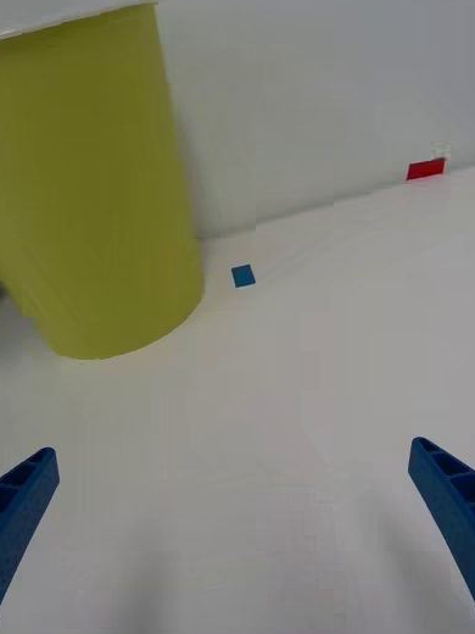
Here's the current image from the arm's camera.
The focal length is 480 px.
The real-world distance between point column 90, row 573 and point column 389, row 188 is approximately 48.0 cm.
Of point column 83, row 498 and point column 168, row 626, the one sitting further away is point column 83, row 498.
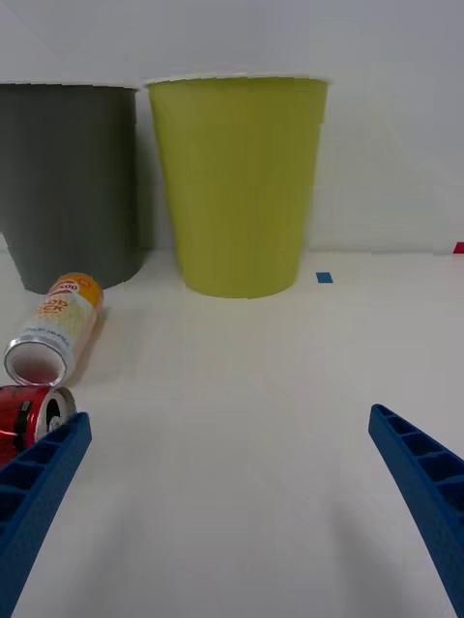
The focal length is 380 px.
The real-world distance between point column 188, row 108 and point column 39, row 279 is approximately 26.8 cm.
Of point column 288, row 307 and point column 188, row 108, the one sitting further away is point column 288, row 307.
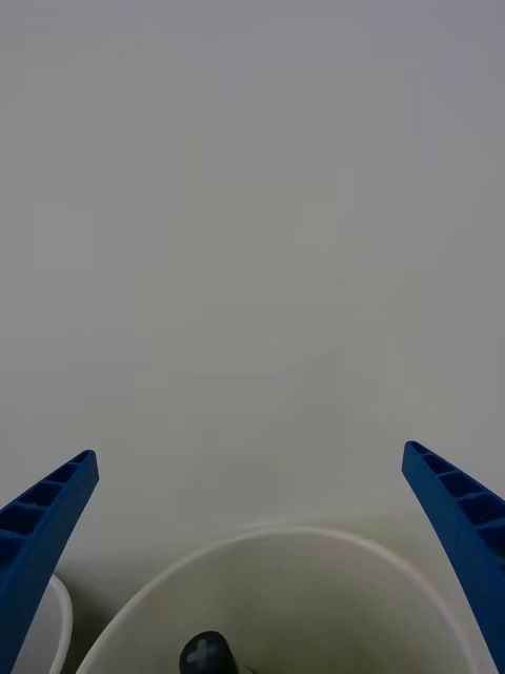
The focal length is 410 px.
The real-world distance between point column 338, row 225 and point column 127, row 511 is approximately 23.3 cm.
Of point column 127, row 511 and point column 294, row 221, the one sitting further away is point column 127, row 511.
